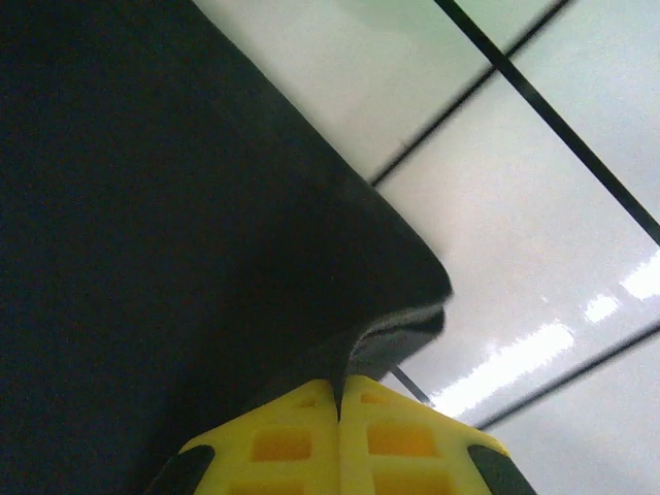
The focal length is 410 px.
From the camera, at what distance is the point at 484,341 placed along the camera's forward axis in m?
0.151

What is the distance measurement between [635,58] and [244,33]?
0.121m

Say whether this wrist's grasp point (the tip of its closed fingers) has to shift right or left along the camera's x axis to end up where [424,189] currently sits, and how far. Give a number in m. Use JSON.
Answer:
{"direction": "right", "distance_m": 0.031}

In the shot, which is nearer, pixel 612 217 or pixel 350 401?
pixel 350 401

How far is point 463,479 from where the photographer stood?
0.179 feet

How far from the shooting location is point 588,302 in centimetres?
13.8

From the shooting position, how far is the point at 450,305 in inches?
5.93

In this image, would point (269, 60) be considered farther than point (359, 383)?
Yes

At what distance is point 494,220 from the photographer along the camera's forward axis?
0.138 m

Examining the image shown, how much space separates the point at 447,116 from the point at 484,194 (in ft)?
0.094

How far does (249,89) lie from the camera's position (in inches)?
5.56

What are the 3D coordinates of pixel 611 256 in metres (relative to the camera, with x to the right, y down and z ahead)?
(0.092, 0.001, 0.132)

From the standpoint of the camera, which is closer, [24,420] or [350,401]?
[350,401]

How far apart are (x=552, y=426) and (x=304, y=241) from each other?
4.63 inches

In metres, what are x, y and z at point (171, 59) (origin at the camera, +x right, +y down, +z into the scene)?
(-0.055, -0.068, 0.142)

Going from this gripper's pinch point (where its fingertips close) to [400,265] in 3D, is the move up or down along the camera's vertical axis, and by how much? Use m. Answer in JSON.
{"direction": "up", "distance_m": 0.030}

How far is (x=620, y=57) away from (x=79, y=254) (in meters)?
0.197

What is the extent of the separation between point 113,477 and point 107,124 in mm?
151

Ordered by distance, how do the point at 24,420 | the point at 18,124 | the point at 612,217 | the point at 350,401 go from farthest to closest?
the point at 24,420 > the point at 18,124 > the point at 612,217 > the point at 350,401

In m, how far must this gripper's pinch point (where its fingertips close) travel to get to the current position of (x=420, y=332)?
0.068

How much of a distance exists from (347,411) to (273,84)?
11.5cm

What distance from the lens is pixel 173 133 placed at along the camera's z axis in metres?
0.145

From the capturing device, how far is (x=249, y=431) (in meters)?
0.068

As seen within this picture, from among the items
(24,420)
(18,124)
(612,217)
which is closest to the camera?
(612,217)

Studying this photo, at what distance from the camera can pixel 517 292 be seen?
0.143 metres

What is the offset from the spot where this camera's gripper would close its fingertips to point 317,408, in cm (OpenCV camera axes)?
(-0.4, -0.5, -1.8)

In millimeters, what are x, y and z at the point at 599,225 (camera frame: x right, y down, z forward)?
(87, -9, 130)
